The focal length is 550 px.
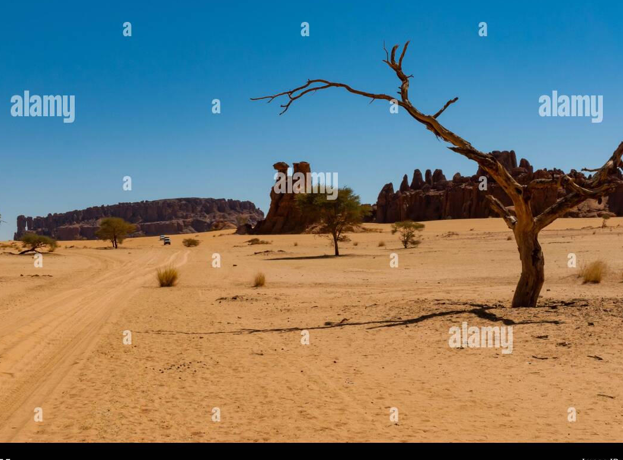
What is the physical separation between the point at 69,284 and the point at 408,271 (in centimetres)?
1433

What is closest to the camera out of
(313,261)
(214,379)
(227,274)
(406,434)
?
(406,434)

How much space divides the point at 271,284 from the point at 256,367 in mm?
12322

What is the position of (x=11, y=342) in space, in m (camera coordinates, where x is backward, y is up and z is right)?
(-9.74, -2.00, -5.35)

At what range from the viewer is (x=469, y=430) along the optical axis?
5450mm

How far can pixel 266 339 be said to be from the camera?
1069 centimetres

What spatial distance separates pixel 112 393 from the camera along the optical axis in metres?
6.87

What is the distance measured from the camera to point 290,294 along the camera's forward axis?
17.7 m

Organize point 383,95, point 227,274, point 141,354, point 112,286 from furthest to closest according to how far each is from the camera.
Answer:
point 227,274 > point 112,286 > point 383,95 > point 141,354

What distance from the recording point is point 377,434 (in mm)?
5354

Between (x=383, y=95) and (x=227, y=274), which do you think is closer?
(x=383, y=95)

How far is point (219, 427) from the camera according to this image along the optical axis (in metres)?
5.69

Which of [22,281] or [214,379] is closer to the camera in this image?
[214,379]

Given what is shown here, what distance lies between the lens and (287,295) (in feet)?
57.0

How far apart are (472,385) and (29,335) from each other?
8.23m

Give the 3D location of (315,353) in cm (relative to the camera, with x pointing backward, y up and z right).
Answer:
(-941, -211, 6)

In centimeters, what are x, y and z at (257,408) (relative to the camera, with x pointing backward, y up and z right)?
(-634, -205, -62)

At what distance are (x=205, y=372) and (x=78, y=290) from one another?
42.3 ft

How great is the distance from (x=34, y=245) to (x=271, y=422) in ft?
186

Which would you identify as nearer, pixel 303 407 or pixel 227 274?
pixel 303 407

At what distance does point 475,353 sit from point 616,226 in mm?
60750

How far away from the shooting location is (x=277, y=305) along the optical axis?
15274 mm

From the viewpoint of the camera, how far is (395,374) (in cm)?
790
